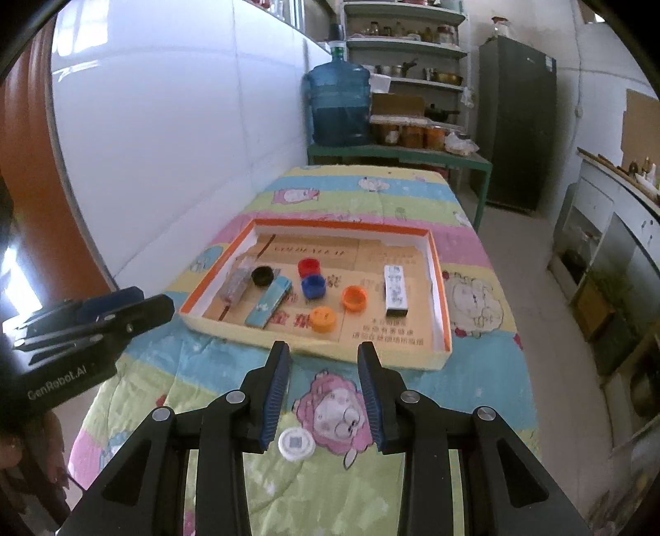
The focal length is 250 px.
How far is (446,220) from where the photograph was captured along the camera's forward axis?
461 millimetres

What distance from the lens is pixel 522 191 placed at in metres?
1.554

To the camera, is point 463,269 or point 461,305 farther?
point 463,269

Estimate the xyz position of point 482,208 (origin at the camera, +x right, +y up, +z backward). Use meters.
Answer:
(0.720, 0.339, -0.976)

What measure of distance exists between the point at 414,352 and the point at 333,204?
1.283 feet

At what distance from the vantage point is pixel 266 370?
0.309 feet

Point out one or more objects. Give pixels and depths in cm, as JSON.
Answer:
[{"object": "white round cap", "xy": [296, 443], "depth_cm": 17.6}]

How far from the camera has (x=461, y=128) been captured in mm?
1516

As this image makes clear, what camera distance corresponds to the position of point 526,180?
4.879ft

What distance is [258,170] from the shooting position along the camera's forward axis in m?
0.609

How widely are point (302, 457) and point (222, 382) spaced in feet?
0.374

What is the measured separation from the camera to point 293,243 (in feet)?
1.350

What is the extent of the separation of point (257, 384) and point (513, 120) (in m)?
2.208

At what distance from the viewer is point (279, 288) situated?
0.312 metres

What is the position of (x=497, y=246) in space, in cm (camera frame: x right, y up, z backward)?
(105.3, 22.2, -129.3)

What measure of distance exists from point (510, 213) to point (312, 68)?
181.1 centimetres

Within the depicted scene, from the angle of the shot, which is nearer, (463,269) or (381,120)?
(463,269)

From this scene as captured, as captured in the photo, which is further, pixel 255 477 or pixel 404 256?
pixel 404 256
